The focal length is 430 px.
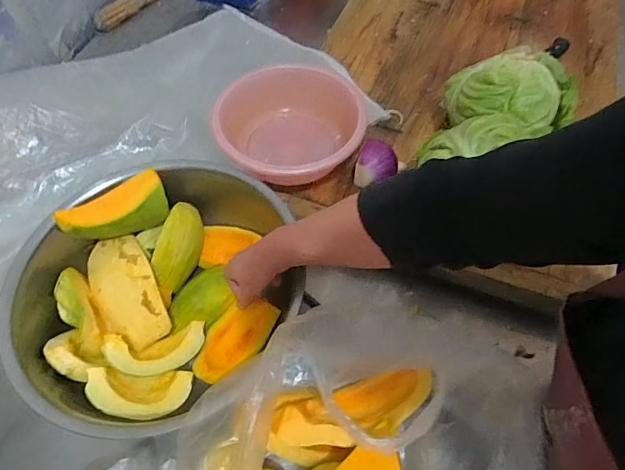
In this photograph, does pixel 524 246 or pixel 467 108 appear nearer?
pixel 524 246

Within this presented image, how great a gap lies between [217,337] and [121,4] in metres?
0.890

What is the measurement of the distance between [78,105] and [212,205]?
0.359 metres

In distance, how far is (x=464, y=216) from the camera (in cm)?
40.8

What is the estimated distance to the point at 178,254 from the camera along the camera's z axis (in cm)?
63.7

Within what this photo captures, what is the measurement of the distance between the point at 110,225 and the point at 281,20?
0.809 meters

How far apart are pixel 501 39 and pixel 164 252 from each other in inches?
31.82

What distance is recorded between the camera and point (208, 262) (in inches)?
27.17

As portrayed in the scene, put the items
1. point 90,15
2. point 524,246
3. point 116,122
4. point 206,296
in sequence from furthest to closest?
point 90,15 > point 116,122 > point 206,296 > point 524,246

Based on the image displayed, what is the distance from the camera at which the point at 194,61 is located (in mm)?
966

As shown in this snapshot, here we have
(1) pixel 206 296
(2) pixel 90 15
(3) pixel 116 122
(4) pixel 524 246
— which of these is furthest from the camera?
(2) pixel 90 15

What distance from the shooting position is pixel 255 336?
615 millimetres

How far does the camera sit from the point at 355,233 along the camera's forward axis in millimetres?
443

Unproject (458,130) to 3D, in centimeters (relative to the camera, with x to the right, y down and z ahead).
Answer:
(19.3, -13.8, 56.7)

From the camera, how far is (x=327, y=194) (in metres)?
0.690

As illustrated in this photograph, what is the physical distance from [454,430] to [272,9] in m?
1.059

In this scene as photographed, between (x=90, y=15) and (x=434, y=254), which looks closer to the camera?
(x=434, y=254)

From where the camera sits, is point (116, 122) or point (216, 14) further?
point (216, 14)

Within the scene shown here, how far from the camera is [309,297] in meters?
0.662

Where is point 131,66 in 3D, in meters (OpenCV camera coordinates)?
(-0.397, -0.370, 0.939)

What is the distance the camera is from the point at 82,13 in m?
1.015

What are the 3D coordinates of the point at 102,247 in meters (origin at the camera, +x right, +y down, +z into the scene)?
(-0.308, 0.018, 0.630)

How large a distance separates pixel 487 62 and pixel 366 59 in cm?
29.3
